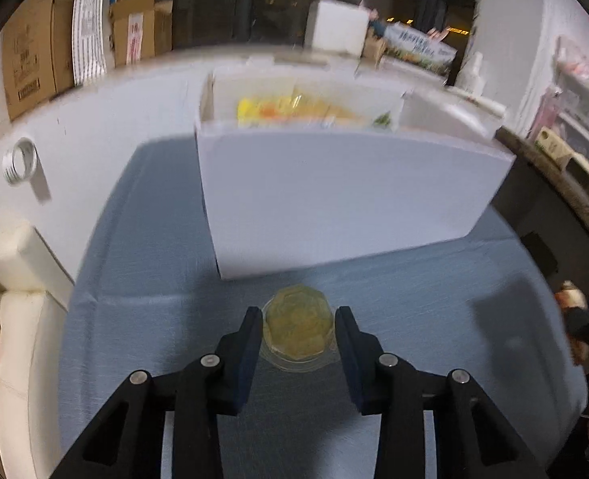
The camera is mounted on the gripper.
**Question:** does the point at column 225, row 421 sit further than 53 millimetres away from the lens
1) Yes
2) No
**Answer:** 1

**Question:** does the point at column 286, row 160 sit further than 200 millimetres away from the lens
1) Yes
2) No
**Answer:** 2

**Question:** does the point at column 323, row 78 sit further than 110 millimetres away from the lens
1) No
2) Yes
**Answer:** 2

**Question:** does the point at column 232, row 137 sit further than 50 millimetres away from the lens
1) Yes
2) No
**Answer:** 1

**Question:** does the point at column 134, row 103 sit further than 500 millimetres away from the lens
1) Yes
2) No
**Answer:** 2

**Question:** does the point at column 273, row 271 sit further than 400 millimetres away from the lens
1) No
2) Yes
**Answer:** 1

